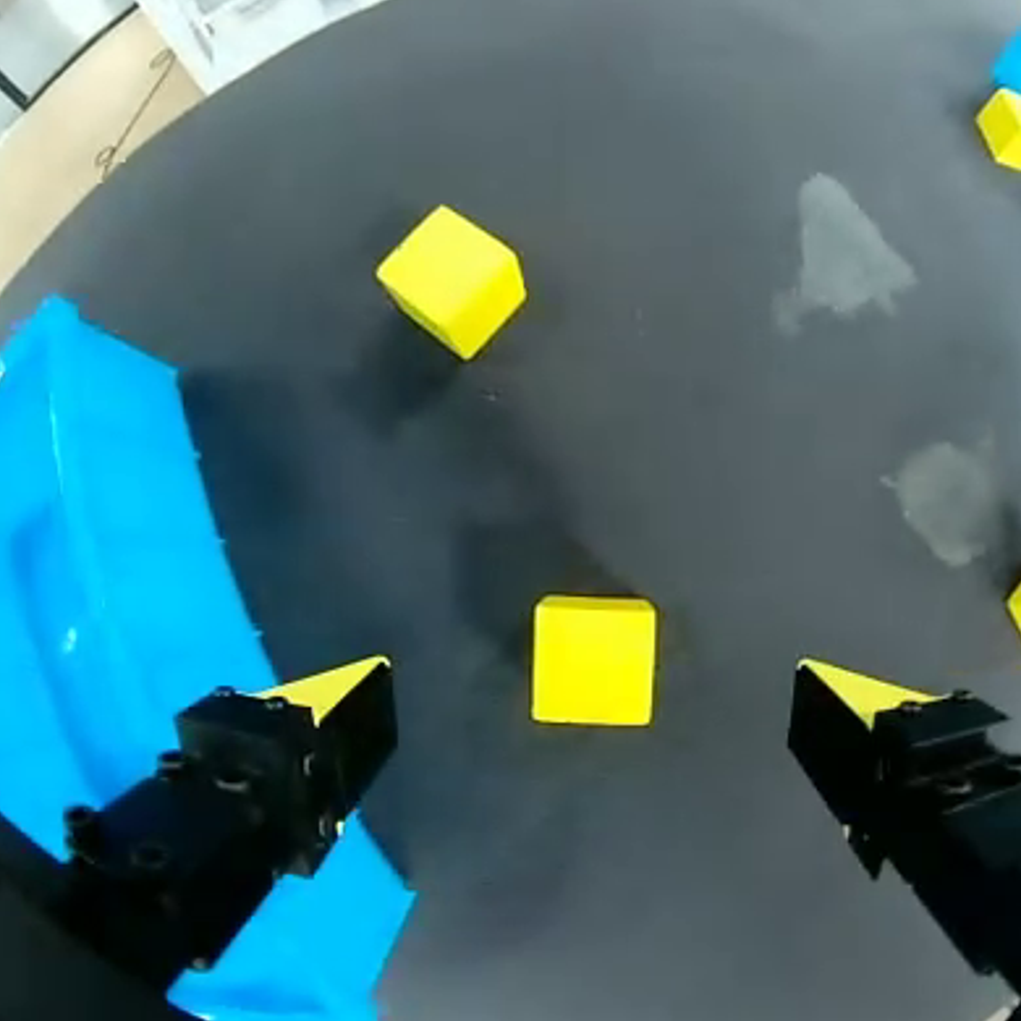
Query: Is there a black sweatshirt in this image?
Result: no
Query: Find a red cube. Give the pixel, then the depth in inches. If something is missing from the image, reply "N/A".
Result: N/A
